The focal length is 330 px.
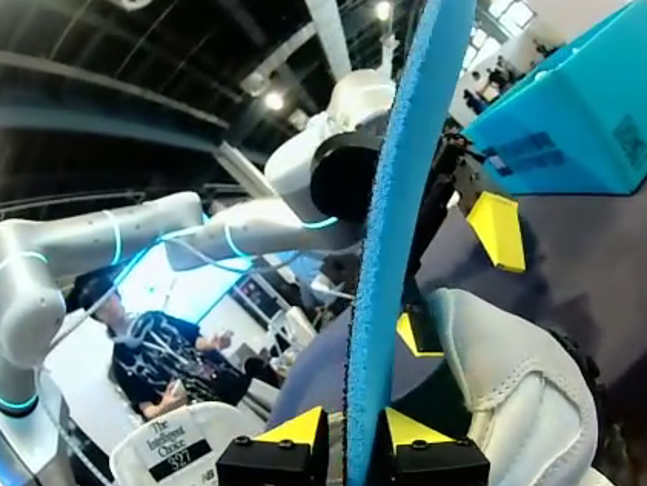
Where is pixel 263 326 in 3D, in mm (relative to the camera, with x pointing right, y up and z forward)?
(-764, -1032, 3925)

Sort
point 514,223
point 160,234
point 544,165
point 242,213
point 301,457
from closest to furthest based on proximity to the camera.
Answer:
point 301,457
point 514,223
point 544,165
point 242,213
point 160,234

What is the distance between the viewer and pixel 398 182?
0.260 feet

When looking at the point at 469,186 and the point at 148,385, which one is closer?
the point at 469,186

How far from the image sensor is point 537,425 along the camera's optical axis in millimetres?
69

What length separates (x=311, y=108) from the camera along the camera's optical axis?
7.31 meters

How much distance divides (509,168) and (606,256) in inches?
10.96

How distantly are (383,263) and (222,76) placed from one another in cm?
637.3

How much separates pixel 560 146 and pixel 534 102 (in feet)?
0.20

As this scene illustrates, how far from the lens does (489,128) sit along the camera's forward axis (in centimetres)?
39.7

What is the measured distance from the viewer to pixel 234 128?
256.78 inches

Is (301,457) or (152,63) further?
(152,63)

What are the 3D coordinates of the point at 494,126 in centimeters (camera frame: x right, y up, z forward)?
(22.7, 16.8, 38.2)

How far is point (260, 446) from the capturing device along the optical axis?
0.08m

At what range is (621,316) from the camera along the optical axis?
5.46 inches

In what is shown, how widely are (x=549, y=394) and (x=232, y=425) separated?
0.454ft

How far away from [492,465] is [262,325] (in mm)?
4056

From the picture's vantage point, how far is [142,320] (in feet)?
4.72

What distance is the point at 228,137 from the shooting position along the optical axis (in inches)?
257.04

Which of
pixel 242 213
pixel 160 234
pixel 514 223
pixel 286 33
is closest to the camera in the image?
pixel 514 223

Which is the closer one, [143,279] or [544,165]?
[544,165]

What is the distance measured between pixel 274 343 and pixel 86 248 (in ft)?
10.64

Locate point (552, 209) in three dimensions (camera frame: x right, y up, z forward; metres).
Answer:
(0.282, 0.052, 0.332)
